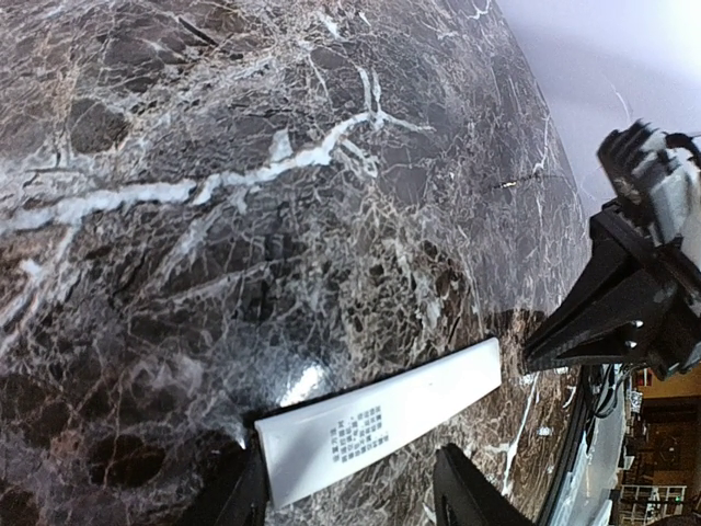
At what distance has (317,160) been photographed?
0.423 feet

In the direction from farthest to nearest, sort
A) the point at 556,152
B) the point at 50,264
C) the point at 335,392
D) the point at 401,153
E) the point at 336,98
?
1. the point at 556,152
2. the point at 401,153
3. the point at 336,98
4. the point at 335,392
5. the point at 50,264

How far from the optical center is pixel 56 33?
0.227 feet

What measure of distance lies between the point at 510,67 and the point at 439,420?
0.36 metres

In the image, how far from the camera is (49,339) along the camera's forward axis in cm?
6.6

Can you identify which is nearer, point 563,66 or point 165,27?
point 165,27

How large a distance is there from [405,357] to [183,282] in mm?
92

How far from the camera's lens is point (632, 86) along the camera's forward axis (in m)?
0.38

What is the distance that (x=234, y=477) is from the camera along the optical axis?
7.4cm

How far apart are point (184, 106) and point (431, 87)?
0.15 meters

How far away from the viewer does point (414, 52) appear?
19.2 centimetres

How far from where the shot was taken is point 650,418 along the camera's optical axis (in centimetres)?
301.6

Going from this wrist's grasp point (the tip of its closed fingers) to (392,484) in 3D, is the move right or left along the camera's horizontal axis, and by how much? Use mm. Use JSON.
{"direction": "right", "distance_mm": 18}

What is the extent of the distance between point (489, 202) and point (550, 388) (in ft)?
0.56

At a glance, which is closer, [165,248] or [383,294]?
[165,248]

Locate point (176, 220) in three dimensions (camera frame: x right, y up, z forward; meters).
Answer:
(-0.043, 0.012, 0.092)

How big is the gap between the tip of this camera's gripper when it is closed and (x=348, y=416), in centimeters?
2.3

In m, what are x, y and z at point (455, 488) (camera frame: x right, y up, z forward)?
(0.026, -0.052, 0.074)

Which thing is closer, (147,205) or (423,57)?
(147,205)

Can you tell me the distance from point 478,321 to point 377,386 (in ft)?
0.29

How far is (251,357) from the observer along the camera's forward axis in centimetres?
10.2

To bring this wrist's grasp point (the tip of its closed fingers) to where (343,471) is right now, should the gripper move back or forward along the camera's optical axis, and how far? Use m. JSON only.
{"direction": "forward", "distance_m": 0.018}

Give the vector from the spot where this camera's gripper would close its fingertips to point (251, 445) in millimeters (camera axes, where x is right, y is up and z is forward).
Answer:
(-28, 3, 4)

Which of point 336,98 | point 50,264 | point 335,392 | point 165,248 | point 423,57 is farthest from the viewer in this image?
point 423,57

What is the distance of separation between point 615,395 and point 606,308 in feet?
1.19

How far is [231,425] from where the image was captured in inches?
3.69

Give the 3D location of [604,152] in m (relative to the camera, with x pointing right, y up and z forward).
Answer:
(0.107, 0.045, 0.122)
